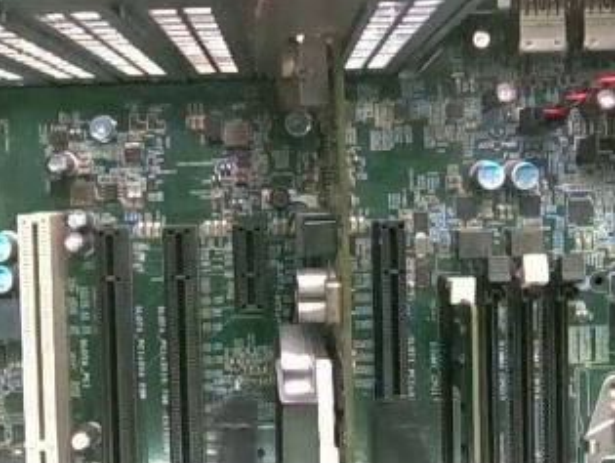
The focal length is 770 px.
Query: Can you tell if the surface at (543, 12) is more than 0.49 m away from the camera?
a: Yes
b: No
Result: b
Query: Where along the depth axis is the surface at (446, 153), counting from the camera?
a: 0.232 m
b: 0.140 m
c: 0.084 m
d: 0.051 m
Result: a
Query: From this vantage point, how far off is the surface at (120, 159)?
a: 0.106 m
b: 0.231 m
Result: b
Query: What's the depth to the surface at (159, 90)?
a: 0.097 m
b: 0.149 m
c: 0.063 m
d: 0.230 m
Result: d
Query: Let me check the distance from the surface at (159, 90) to the surface at (446, 153).
a: 0.038 m
b: 0.089 m
c: 0.058 m
Result: b
Query: Is the surface at (483, 360) more distant from the camera than 0.3 m?
a: No
b: Yes
Result: a
